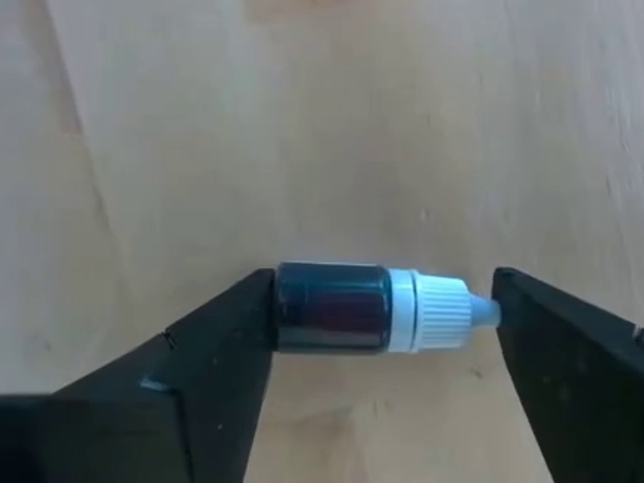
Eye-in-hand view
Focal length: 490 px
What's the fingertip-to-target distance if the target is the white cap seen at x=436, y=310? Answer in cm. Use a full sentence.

The distance separating the white cap seen at x=436, y=310 from the fingertips is 1.6 centimetres.

